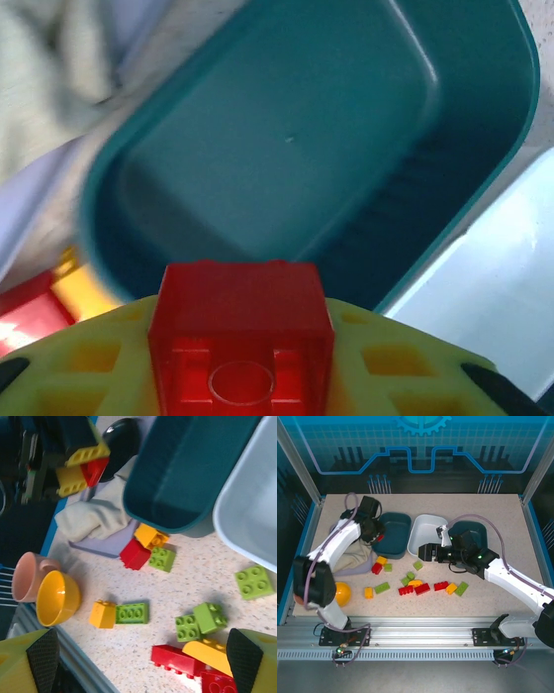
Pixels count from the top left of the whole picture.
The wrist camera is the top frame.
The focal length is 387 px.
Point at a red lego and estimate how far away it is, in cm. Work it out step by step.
Pixel: (240, 331)
Endpoints: (148, 338), (333, 338)
Size in the image = 333 - 148 = 185 px
Actual size ~ 3.0 cm
Distance from the camera = focal length * actual size / size in the image = 387 * 3.0 / 185 = 6.3 cm
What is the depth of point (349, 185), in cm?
26.2
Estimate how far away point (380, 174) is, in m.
0.266
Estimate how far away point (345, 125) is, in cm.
25.3
